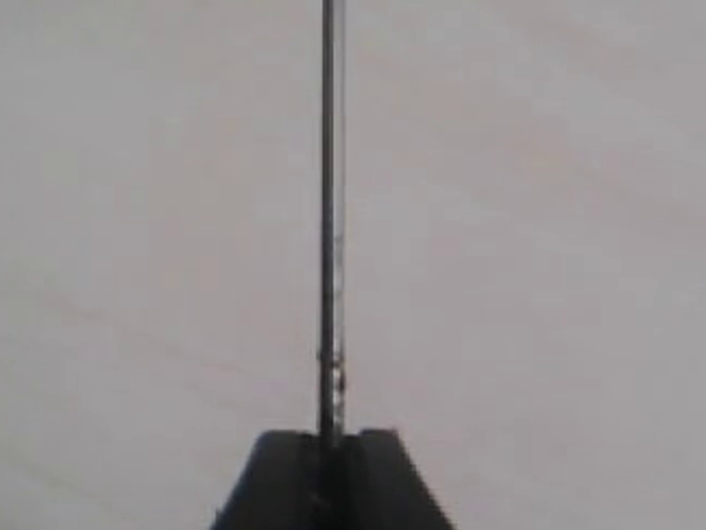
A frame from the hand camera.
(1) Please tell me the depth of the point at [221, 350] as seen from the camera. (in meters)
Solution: The depth is 0.297 meters.
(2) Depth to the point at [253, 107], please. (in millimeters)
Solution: About 290 millimeters.
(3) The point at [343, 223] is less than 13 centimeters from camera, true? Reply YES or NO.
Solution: NO
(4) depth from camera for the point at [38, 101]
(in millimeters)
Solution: 291 millimeters.
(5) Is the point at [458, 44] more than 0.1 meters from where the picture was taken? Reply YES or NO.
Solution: YES
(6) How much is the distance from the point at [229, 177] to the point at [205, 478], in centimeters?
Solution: 8.4 centimeters or so.
